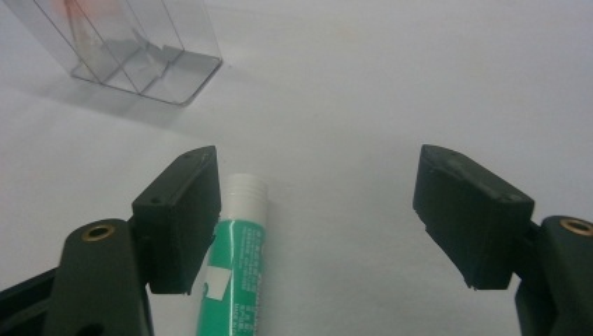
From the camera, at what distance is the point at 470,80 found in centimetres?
21.1

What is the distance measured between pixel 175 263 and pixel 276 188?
4.27 inches

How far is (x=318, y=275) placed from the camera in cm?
14.8

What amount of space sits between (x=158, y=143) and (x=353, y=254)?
145mm

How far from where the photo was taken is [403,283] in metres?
0.142

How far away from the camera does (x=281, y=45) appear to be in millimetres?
253

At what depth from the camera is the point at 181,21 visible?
0.198 m

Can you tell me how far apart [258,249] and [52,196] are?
0.146 meters

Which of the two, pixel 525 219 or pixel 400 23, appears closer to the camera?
pixel 525 219

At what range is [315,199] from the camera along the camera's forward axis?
0.171 metres

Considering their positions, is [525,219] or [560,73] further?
[560,73]

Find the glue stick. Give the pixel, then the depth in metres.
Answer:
(232, 252), 0.132 metres

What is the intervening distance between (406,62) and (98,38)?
0.213 meters

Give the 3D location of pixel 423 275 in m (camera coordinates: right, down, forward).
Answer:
(0.060, 0.051, 0.143)

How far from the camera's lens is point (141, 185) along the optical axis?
0.187 meters

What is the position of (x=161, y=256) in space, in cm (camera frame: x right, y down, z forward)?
(-3.1, 2.1, 7.0)

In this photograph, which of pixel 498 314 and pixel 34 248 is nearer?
pixel 498 314

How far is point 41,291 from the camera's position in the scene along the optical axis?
0.060 meters
